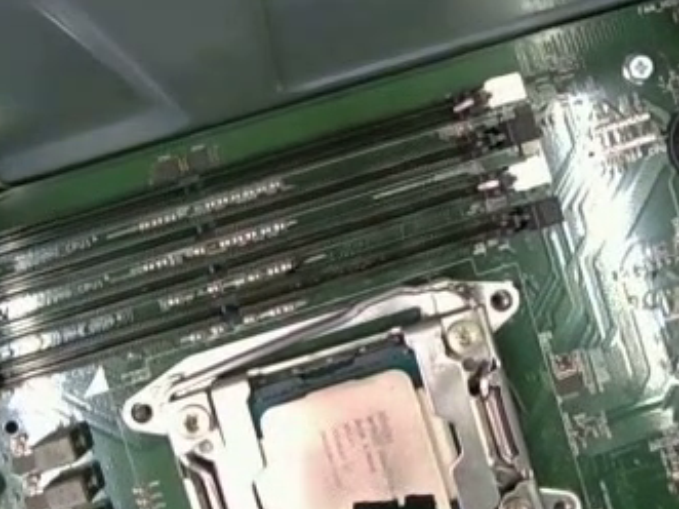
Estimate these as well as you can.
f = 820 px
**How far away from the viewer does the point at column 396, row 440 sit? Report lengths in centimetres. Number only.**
20.0

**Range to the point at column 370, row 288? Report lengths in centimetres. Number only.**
20.6

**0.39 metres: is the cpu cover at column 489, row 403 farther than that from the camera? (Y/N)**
N.

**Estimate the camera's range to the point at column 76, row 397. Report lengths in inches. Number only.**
8.0

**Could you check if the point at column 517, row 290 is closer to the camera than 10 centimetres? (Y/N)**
N.

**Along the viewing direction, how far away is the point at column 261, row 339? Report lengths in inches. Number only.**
8.0

